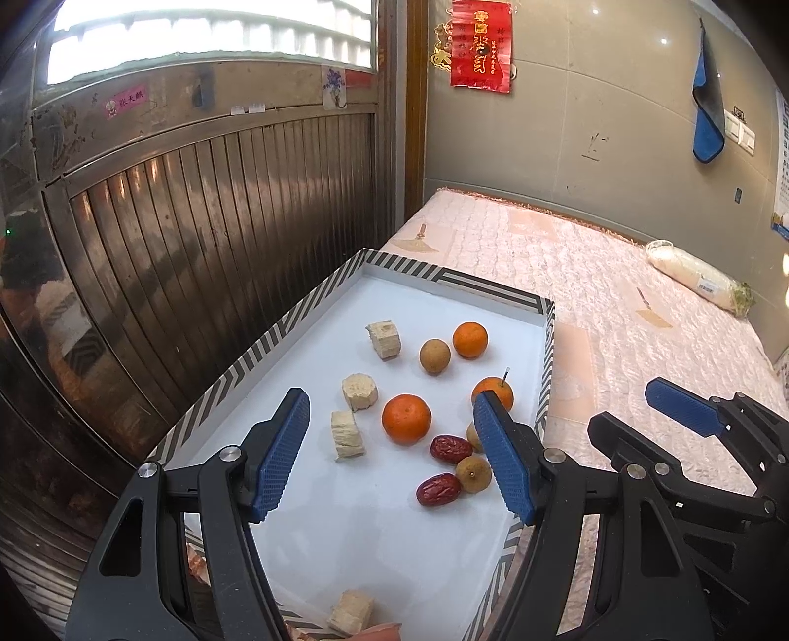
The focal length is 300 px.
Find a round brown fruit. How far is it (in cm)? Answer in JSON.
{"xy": [434, 354], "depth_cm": 24.4}
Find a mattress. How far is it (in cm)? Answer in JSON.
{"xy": [628, 326], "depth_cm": 31.1}
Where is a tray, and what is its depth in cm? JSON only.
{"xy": [349, 524], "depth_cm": 15.8}
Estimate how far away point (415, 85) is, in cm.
60.4
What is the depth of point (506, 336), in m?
0.29
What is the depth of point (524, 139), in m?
0.64
